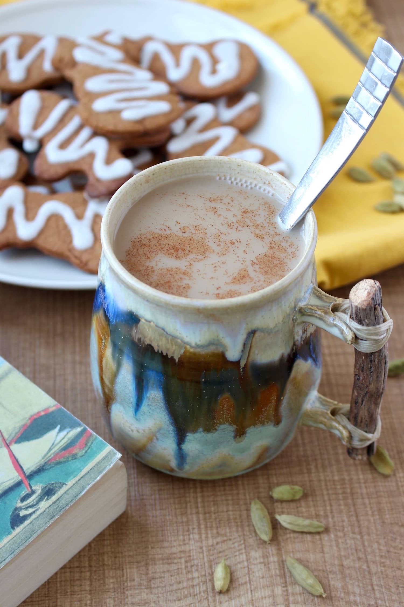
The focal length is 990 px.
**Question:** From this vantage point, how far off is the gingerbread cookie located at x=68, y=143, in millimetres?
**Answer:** 539

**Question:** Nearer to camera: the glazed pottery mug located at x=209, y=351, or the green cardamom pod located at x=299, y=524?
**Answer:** glazed pottery mug

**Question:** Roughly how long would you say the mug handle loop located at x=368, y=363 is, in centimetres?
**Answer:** 6.5

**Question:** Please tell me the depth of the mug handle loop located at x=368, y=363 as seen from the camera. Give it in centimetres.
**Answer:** 38.4

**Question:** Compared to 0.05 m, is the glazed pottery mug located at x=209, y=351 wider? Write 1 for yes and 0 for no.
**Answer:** 1

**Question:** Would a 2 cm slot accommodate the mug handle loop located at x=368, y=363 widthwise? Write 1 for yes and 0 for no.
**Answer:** 0

